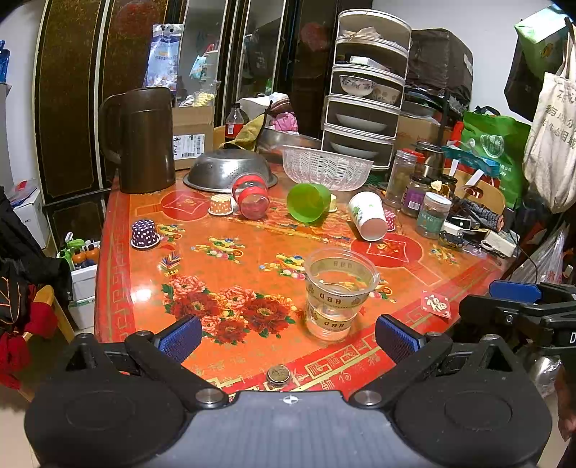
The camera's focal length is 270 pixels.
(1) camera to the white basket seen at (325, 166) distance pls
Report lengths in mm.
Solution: 562
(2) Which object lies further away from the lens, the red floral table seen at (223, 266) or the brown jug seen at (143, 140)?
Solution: brown jug
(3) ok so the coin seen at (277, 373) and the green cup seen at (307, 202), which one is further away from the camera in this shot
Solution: green cup
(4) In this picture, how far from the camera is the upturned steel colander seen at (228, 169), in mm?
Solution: 590
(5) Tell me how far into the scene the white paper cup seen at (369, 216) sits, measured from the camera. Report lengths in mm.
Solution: 432
